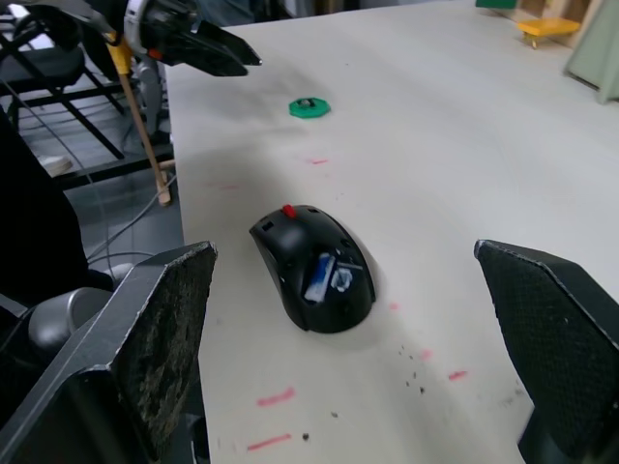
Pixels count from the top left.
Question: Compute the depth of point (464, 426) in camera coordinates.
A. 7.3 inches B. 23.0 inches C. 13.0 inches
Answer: A.

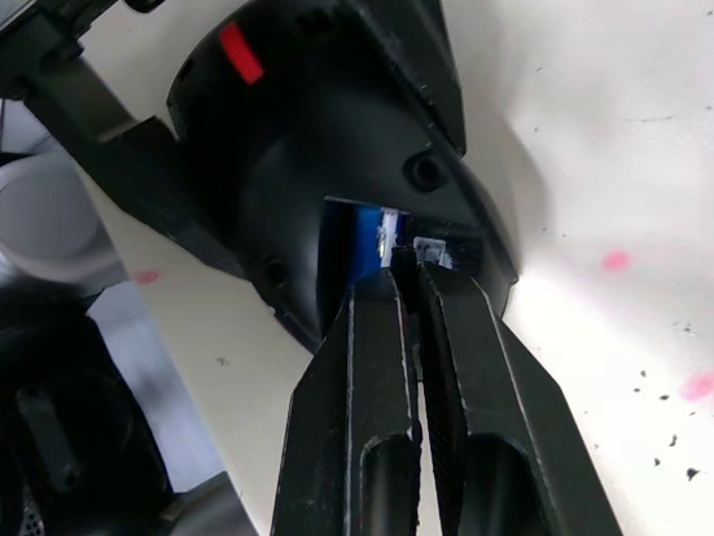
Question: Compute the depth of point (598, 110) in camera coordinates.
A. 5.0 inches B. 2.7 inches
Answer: A.

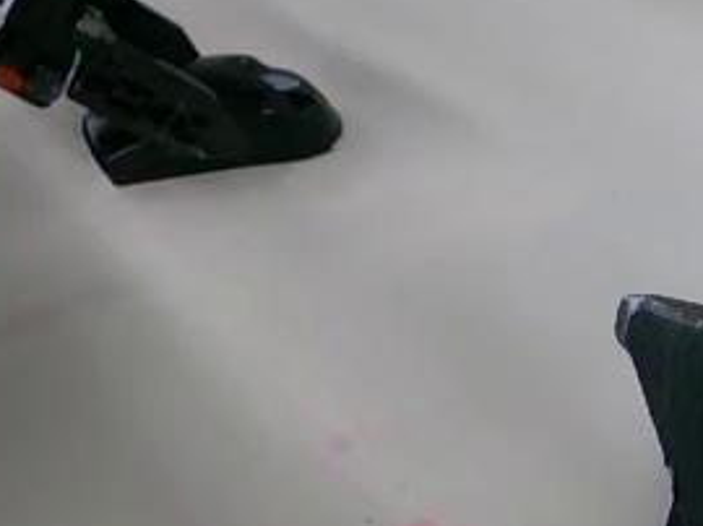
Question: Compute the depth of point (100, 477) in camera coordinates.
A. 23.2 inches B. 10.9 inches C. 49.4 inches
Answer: B.

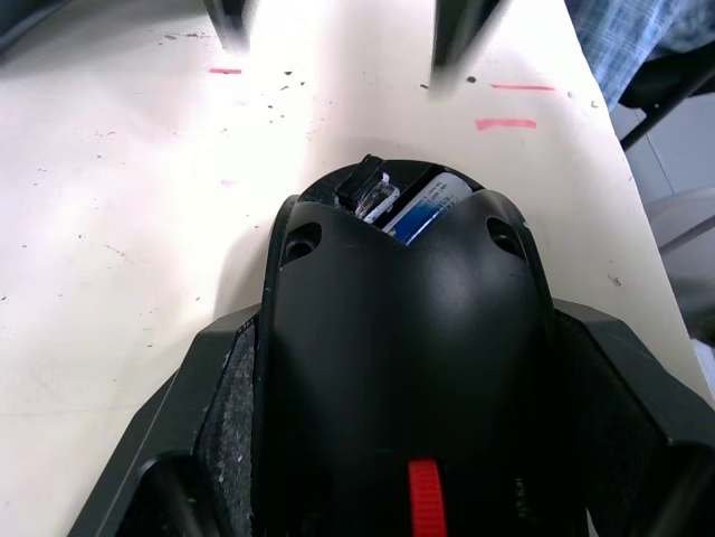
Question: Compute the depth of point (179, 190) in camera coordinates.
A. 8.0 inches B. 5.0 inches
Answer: B.

